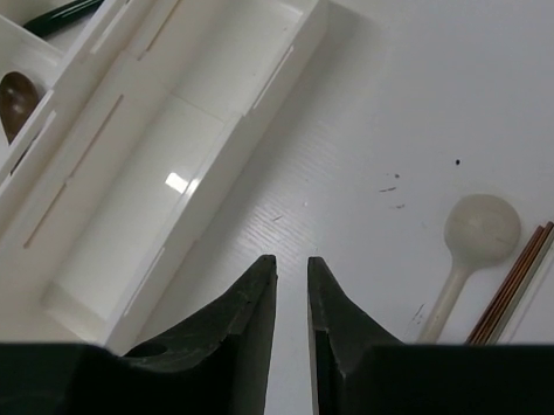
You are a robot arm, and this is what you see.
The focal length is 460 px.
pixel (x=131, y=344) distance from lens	32.5 centimetres
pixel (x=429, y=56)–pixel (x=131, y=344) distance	29.6 centimetres
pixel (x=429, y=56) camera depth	32.9 centimetres
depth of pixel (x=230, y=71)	35.4 centimetres
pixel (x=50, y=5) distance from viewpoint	39.4 centimetres
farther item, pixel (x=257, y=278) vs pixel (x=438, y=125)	pixel (x=438, y=125)
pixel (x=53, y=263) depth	34.5 centimetres
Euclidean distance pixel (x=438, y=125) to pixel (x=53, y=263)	29.6 centimetres
